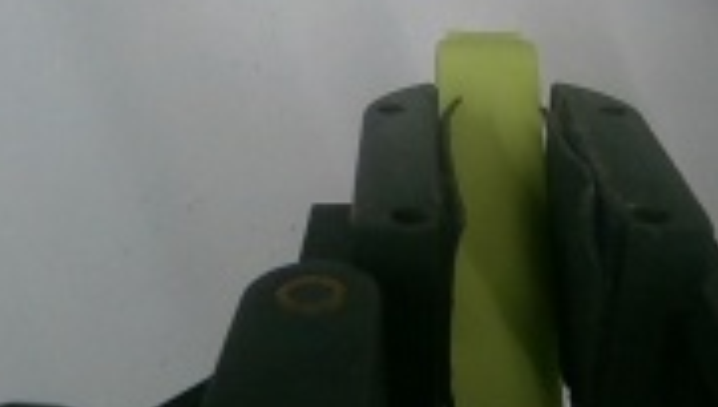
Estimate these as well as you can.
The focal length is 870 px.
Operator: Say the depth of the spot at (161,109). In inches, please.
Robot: That's 6.8in.
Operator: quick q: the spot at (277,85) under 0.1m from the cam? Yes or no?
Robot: No.
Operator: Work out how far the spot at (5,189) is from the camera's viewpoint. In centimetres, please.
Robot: Roughly 18.1cm from the viewpoint.
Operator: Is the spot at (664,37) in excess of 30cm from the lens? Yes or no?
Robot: No.
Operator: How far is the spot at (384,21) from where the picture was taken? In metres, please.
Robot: Approximately 0.162m.
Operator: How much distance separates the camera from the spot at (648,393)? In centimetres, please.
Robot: Roughly 7.7cm.
